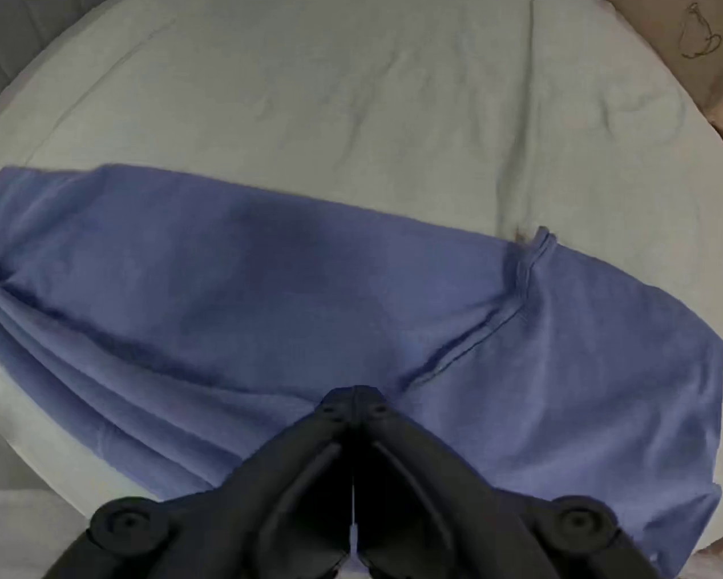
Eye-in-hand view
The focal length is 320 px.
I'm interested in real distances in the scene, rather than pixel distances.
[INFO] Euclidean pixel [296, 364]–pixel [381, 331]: 2 inches
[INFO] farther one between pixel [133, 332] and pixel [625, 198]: Pixel [625, 198]
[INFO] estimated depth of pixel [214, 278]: 7 inches
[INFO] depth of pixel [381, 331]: 6 inches
